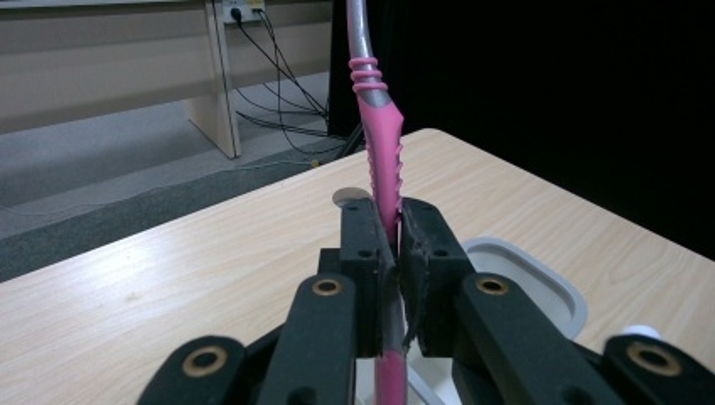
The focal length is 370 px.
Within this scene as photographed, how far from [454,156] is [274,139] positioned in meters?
1.43

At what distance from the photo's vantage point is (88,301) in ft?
1.02

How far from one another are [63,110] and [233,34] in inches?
25.53

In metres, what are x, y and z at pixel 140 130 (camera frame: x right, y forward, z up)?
(-1.084, 1.818, 0.360)

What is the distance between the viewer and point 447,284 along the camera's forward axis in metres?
0.08

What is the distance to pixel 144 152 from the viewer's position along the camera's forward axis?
5.451ft

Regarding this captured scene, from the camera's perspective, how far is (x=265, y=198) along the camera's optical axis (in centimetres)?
44.5

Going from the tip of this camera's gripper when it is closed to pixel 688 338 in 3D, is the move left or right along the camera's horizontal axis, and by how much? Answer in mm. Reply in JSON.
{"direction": "right", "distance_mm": 285}

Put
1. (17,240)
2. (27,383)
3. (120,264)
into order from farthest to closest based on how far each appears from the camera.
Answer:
1. (17,240)
2. (120,264)
3. (27,383)

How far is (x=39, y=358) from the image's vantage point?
26.8 cm

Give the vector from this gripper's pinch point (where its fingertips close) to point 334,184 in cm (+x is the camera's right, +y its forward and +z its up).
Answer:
(-4.0, 36.7, 3.1)

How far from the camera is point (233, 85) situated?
1546 mm

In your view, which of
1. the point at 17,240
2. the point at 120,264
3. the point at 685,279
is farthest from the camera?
the point at 17,240

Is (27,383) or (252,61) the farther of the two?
(252,61)

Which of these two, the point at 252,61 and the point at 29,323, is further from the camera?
the point at 252,61

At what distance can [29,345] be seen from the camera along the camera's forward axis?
27.6 cm

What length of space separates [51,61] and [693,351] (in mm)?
1561

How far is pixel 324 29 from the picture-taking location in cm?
171.4

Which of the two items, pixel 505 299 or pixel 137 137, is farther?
pixel 137 137

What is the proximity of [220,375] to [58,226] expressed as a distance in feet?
5.12

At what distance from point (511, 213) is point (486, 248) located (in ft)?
0.80

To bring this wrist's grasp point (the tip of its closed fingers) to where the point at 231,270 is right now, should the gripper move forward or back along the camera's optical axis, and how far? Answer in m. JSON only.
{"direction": "forward", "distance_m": 0.236}

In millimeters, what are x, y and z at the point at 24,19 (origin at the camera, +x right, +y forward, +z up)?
(-939, 1029, 517)

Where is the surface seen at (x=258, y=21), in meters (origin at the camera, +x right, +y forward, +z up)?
(-0.403, 1.483, 0.740)

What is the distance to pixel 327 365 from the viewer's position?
5.3 cm

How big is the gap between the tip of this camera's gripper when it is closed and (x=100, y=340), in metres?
0.29

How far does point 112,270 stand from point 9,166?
1672mm
